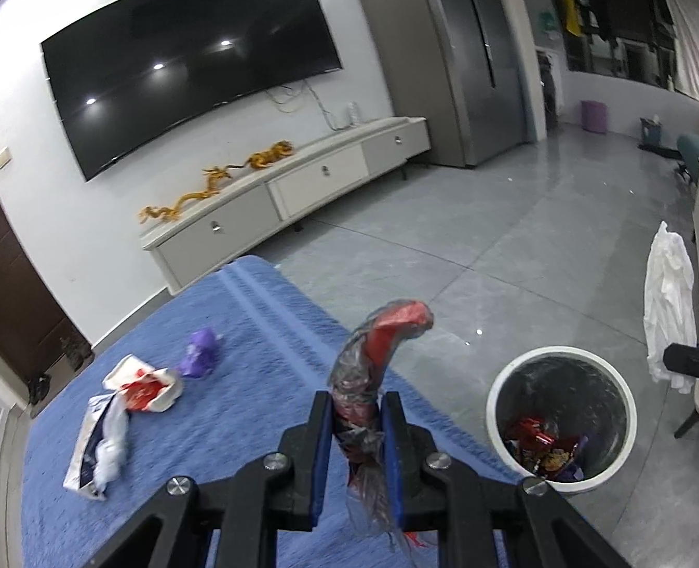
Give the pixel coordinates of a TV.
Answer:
[180,66]

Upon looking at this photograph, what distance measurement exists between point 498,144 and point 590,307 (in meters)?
1.64

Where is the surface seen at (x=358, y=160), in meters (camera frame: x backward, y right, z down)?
(-1.722, 0.048, -0.704)

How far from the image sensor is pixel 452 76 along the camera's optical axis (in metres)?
1.57

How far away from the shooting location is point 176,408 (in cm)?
28.4

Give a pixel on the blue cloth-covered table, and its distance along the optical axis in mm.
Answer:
[238, 383], 291 mm

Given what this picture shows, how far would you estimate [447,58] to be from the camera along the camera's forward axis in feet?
4.93

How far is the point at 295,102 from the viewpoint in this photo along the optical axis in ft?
5.42

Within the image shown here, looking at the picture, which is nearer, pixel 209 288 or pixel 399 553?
pixel 399 553

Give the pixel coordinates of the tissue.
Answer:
[669,300]

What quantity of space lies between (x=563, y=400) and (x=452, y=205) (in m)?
1.25

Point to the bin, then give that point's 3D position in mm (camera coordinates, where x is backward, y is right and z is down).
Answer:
(497, 383), at (-428, 225, 146)

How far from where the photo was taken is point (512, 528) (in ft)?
0.18

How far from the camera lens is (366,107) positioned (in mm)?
1960

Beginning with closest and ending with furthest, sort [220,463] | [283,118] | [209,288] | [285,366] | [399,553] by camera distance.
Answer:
1. [399,553]
2. [220,463]
3. [285,366]
4. [209,288]
5. [283,118]

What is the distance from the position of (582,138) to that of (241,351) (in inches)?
134.95

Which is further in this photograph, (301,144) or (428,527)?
(301,144)

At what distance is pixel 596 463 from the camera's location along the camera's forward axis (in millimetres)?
335

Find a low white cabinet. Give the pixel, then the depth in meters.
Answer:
(290, 186), 1.527 meters

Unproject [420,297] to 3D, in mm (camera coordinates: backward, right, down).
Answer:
(-1045, 236, 42)

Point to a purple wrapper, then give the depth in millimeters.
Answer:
(201, 354), 309 millimeters

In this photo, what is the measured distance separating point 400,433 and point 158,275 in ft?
5.70

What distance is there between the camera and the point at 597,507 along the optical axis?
367 millimetres
